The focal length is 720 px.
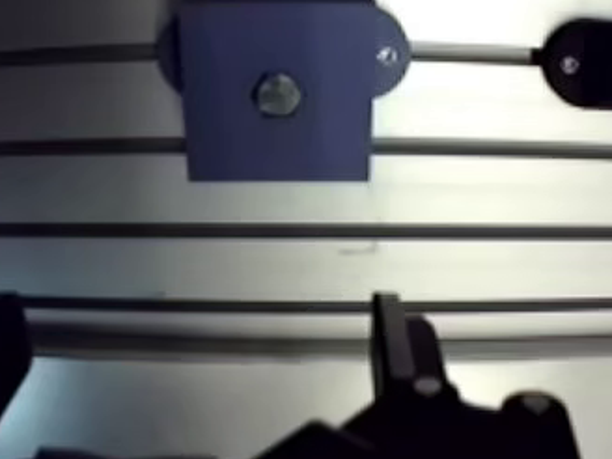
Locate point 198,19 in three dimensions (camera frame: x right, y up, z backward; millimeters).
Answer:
(-41, 79, -260)

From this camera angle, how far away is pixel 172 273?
39.8 cm

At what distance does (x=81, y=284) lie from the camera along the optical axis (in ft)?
1.32

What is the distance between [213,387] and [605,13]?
0.30m

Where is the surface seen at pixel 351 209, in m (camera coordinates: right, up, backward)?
(0.024, 0.010, -0.378)

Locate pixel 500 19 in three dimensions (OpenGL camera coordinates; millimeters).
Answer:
(93, 101, -325)

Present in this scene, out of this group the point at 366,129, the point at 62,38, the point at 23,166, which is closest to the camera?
the point at 366,129

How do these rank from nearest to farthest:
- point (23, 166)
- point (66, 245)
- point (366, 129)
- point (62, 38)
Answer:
point (366, 129)
point (62, 38)
point (23, 166)
point (66, 245)

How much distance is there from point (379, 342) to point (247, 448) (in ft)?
1.08

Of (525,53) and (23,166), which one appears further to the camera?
(23,166)

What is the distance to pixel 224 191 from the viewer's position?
37.3 centimetres

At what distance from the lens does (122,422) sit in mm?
440

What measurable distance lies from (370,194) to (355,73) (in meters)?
0.11

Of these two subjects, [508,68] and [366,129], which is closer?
[366,129]

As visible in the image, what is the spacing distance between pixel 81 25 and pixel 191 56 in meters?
0.10

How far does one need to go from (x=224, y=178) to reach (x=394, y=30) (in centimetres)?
10.8

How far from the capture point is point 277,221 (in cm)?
38.2

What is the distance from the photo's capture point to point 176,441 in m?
0.45

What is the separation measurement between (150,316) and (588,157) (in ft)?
0.87

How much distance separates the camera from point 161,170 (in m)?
0.37

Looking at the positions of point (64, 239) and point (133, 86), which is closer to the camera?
point (133, 86)

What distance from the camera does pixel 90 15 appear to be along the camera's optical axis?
1.071ft

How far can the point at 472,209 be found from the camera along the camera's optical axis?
0.38m
